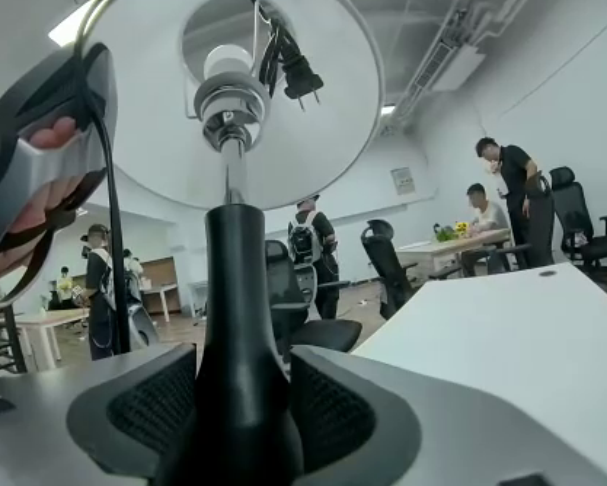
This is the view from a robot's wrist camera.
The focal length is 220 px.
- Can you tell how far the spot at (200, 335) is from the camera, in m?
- 3.00m
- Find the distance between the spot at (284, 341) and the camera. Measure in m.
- 1.28m
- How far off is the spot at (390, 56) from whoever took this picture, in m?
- 2.70m
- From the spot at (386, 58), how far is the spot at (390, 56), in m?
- 0.08m
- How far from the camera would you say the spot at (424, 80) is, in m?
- 2.72m
